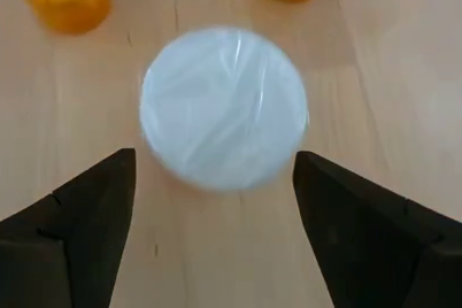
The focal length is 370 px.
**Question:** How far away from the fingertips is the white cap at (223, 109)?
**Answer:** 1.9 cm

